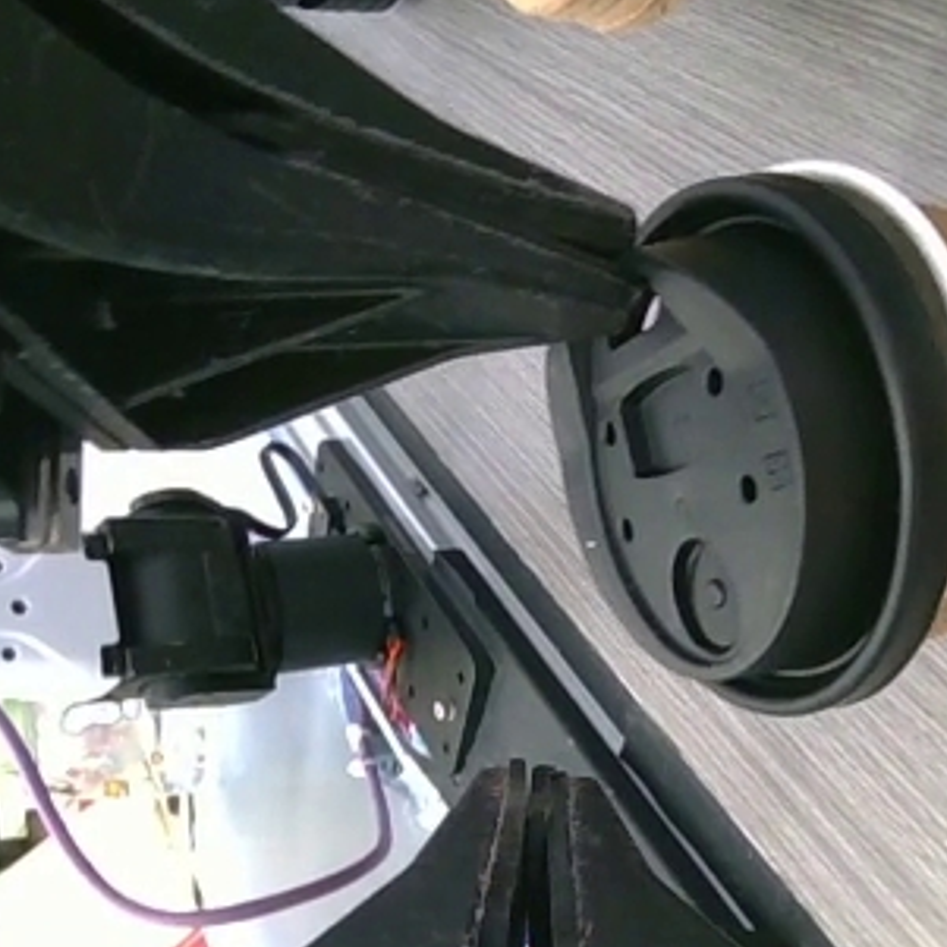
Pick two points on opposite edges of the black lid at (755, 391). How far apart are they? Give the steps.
Physical span ≈ 8.4 cm
Endpoints: (714, 185), (819, 709)
Span in the image = √((819 - 714)² + (709 - 185)²) = 534 px
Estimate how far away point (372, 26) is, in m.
0.55
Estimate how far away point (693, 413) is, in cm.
19.3
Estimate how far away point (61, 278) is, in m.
0.15
